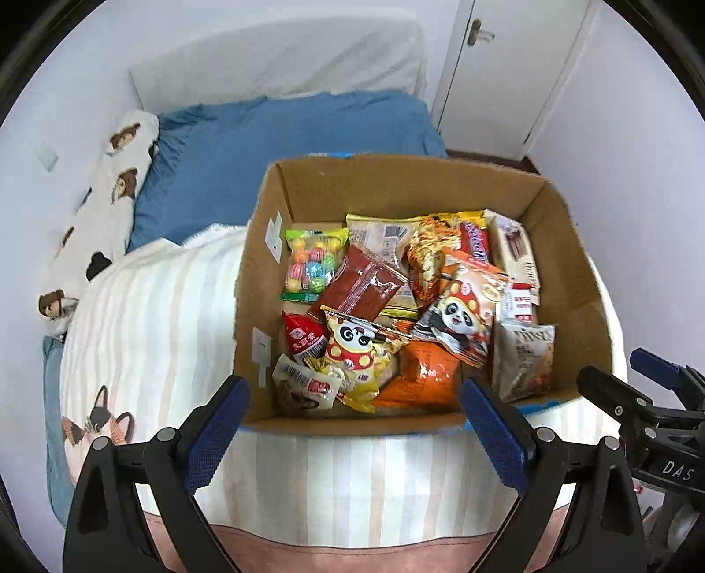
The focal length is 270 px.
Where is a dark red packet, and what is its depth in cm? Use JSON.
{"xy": [364, 282], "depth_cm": 25.4}
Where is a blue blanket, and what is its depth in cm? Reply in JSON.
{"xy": [273, 146], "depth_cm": 87.3}
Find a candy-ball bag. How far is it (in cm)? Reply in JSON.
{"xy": [314, 265], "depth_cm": 27.6}
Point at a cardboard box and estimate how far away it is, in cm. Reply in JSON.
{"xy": [569, 282], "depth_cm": 23.0}
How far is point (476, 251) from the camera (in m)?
0.27
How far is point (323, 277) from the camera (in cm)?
27.4
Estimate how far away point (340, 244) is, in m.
0.29
